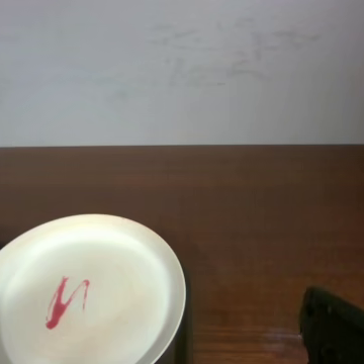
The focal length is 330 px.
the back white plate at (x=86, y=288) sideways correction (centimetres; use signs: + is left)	5.4
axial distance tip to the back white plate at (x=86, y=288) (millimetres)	170
